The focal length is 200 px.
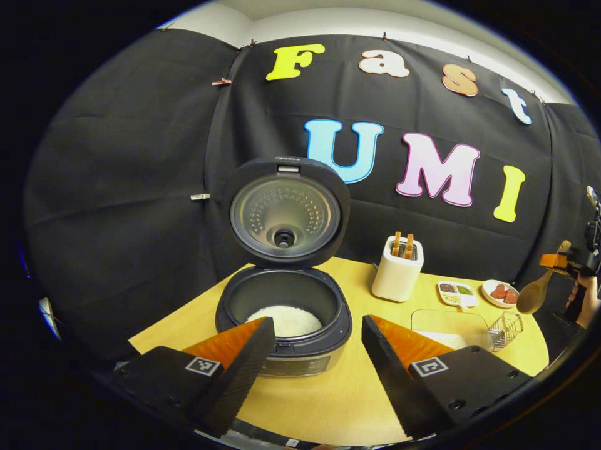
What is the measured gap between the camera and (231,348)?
0.299ft

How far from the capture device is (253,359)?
0.296 feet

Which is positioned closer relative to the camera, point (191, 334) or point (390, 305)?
point (191, 334)

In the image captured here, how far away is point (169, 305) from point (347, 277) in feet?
2.80

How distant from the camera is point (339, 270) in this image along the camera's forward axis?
2.287 feet

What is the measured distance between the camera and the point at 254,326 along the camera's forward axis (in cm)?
12.4

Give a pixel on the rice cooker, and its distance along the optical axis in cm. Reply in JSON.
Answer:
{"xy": [285, 325], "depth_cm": 37.1}

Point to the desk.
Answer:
(332, 400)

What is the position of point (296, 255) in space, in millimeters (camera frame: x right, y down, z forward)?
(-9, 73, 410)

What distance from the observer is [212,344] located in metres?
0.09

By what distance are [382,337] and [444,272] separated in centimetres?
82.6

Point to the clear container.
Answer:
(447, 325)

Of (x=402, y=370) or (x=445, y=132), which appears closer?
(x=402, y=370)

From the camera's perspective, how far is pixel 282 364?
0.21 m

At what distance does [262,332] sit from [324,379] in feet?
0.99

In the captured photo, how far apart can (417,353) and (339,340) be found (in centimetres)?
20.4

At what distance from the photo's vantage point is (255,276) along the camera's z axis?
0.38 m

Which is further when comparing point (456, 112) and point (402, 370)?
point (456, 112)

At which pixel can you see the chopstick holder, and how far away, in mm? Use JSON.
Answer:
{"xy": [397, 270], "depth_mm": 481}

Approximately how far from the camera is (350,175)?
75.1 centimetres

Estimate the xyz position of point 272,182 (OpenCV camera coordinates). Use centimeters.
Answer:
(-4.5, -7.8, 31.2)
